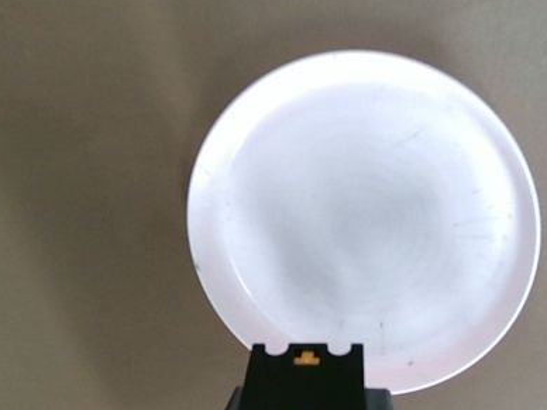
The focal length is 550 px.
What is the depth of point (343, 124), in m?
0.285
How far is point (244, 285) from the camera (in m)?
0.316
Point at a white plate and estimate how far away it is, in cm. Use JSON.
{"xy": [365, 210], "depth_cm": 29.6}
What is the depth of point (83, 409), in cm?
36.6
